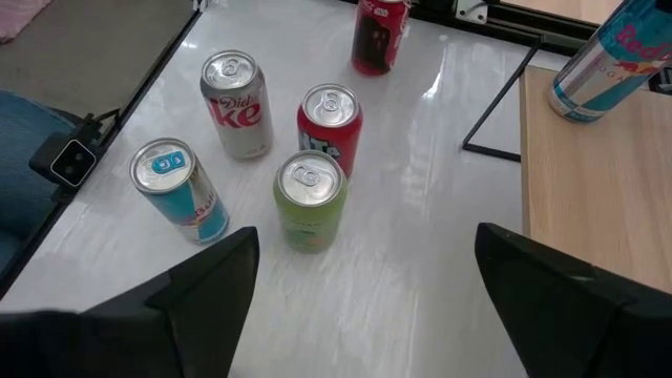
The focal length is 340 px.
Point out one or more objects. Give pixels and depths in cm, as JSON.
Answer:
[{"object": "silver can", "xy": [236, 100], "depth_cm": 33.6}, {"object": "light blue can", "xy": [180, 189], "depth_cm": 27.1}, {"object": "green can", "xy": [310, 200], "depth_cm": 28.3}, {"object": "red can", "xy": [331, 125], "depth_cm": 31.6}]

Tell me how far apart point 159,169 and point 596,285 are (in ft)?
0.932

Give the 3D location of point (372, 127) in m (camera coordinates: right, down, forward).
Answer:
(0.049, -0.086, 0.474)

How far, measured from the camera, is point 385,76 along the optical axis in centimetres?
51.8

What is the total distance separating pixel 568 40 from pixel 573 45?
13 millimetres

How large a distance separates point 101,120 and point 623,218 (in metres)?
0.570

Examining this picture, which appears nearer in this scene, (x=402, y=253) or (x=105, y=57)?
(x=402, y=253)

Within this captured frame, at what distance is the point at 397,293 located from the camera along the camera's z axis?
377mm

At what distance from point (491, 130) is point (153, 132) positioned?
46.7cm

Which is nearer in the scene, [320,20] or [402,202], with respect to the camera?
[402,202]

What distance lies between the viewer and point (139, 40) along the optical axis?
1.633 m

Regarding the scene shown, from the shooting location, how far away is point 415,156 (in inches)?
18.02

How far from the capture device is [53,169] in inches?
14.06

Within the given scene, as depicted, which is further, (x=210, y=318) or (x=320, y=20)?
(x=320, y=20)

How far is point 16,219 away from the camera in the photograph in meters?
0.497

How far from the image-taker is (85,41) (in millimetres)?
1609

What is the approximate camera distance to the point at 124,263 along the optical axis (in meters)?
0.369

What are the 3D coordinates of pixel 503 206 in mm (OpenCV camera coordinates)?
(214, 22, 435)
